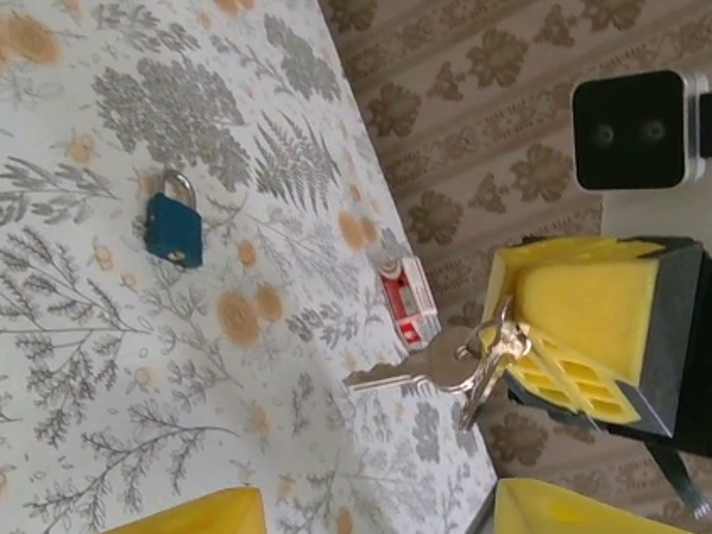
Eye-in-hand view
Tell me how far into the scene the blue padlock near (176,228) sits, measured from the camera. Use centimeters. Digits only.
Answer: 39.9
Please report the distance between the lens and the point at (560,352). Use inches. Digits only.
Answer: 6.7
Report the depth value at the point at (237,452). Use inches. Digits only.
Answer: 15.5
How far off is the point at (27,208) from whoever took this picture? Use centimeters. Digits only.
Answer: 32.7
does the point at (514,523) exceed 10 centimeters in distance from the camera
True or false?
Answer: False.
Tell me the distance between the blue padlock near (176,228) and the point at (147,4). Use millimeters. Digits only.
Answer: 188
